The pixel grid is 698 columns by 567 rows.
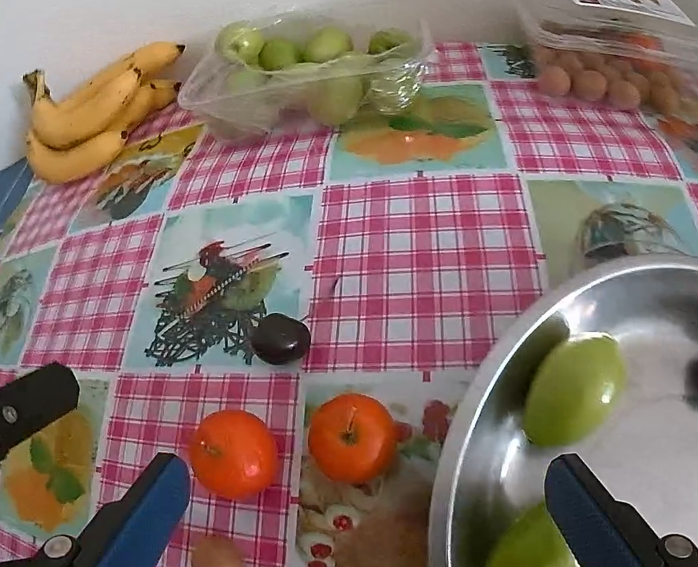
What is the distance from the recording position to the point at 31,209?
38.8cm

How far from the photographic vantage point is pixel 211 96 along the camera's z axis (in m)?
0.288

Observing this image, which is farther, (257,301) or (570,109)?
(570,109)

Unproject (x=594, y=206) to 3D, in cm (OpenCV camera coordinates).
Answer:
(14.7, -5.1, 22.2)

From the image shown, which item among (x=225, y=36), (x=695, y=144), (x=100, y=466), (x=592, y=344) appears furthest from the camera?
(x=225, y=36)

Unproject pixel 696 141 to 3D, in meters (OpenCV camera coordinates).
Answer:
(0.272, -0.126, 0.236)

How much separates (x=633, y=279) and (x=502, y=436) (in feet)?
0.315

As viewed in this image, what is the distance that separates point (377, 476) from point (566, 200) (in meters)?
0.191

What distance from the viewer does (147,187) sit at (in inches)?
12.77

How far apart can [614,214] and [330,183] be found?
18.1cm

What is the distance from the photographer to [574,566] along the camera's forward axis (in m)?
0.109

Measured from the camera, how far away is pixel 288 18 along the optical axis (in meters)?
0.321

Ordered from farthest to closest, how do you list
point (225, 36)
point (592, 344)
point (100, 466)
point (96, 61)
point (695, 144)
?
point (96, 61) → point (225, 36) → point (695, 144) → point (100, 466) → point (592, 344)

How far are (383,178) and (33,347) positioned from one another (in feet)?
0.982

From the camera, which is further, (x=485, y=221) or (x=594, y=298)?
(x=485, y=221)

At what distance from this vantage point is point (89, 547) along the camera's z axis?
5.9 cm

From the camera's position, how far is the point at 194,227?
11.08 inches

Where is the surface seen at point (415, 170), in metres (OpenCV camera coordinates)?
(0.042, -0.073, 0.262)

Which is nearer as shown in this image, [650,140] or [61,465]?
[61,465]

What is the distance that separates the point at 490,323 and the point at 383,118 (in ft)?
0.608

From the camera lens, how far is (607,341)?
14.8 centimetres

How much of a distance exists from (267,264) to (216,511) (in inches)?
5.62

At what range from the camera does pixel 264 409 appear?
0.201m
